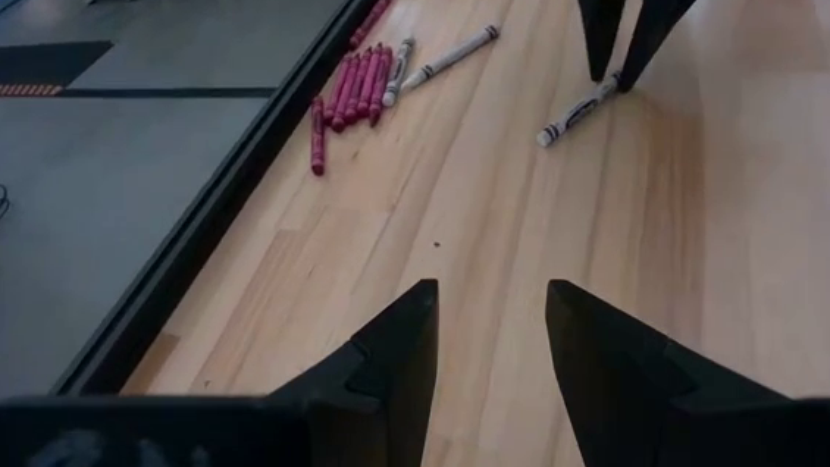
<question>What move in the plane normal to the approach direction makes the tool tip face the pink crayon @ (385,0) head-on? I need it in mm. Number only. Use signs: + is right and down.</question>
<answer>(-79, -97)</answer>
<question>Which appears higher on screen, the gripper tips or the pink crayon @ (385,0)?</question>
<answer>the pink crayon @ (385,0)</answer>
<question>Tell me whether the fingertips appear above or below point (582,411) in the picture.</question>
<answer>above</answer>
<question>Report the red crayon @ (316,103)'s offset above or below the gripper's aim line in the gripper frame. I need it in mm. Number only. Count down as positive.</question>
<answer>-16</answer>
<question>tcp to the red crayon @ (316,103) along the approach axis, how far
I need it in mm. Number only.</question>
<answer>267</answer>
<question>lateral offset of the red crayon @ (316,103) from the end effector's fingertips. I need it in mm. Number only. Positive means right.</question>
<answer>-117</answer>
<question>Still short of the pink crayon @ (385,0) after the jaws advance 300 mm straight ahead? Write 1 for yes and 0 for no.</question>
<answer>1</answer>
